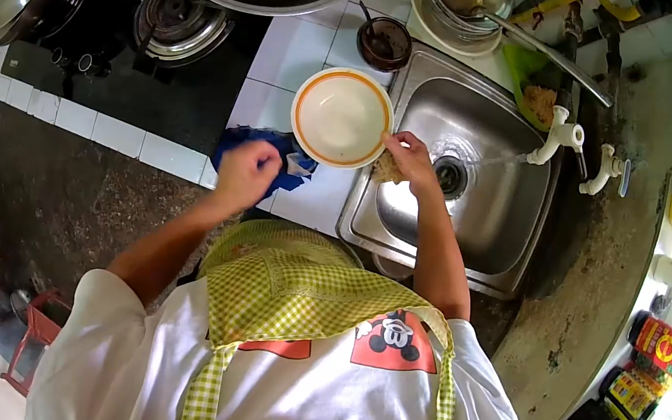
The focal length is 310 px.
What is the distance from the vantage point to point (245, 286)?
23.9cm

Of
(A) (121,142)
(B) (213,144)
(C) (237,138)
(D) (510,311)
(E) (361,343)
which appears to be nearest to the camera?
(E) (361,343)

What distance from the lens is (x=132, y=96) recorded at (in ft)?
1.41

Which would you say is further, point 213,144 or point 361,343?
point 213,144

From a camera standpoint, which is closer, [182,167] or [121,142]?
[182,167]

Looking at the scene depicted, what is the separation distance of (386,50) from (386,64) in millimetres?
58

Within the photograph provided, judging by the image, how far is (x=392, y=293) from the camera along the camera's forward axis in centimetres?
27.4

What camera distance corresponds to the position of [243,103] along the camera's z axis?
1.800 feet

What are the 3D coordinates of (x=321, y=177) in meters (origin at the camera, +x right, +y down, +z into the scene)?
(-0.026, -0.061, 0.583)

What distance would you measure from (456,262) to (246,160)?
33.7 centimetres

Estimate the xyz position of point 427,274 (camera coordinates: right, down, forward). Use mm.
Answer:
(133, 92, 425)

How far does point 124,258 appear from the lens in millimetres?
308

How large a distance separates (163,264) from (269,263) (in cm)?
16.4

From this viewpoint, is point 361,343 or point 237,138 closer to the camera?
point 361,343

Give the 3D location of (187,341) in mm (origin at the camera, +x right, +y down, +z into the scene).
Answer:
(-96, 91, 177)

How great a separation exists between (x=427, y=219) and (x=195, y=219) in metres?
0.33

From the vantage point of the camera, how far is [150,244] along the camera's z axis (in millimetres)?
325

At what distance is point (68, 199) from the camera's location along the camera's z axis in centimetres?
121.2

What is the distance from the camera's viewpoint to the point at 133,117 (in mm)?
434

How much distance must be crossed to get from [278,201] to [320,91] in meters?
0.22

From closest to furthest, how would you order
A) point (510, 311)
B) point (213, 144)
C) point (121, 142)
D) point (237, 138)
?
point (213, 144) < point (237, 138) < point (510, 311) < point (121, 142)

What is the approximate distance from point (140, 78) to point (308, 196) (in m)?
0.39

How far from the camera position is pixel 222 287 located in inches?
9.31
